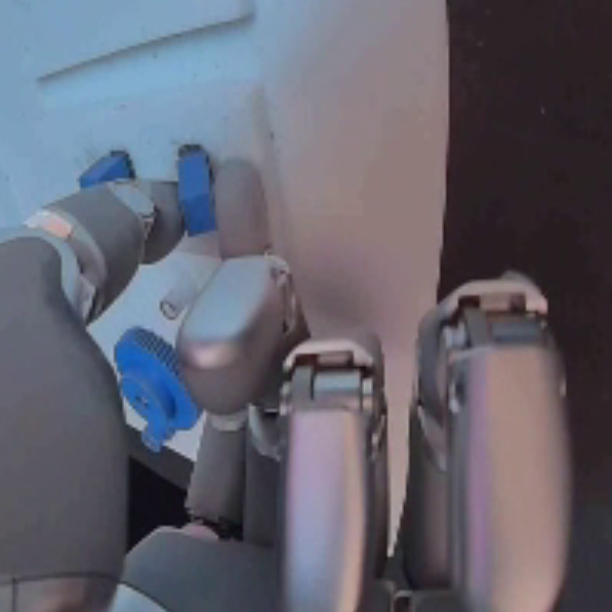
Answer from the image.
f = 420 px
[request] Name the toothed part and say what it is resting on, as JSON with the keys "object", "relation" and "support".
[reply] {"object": "blue gear", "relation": "on", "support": "white surface"}
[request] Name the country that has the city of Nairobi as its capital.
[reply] Nairobi is the capital of Kenya.
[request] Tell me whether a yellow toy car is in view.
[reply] No, there isn't one.
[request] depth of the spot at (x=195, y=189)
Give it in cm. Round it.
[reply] From the lens, the spot at (x=195, y=189) is about 12 cm away.
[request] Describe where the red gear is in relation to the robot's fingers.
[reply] The gear is blue, not red; it's between the thumb and the other fingers.
